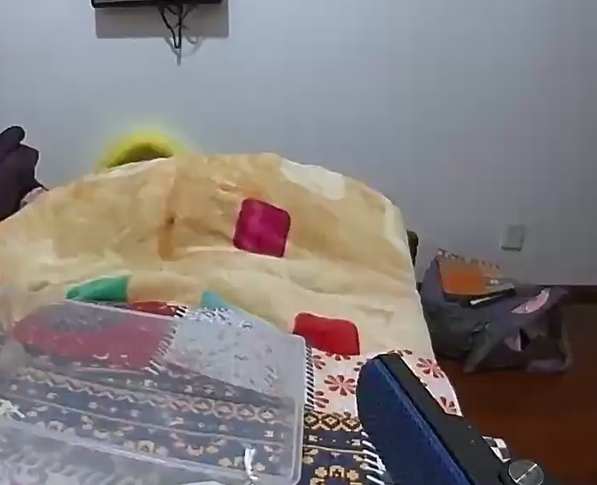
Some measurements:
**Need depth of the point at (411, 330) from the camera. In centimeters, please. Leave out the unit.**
75.6

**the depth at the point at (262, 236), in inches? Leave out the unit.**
33.1

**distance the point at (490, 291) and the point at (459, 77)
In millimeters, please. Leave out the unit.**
661

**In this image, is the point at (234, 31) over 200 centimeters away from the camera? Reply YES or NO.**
NO

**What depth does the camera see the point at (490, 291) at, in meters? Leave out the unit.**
1.484

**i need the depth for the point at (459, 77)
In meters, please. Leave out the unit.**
1.610

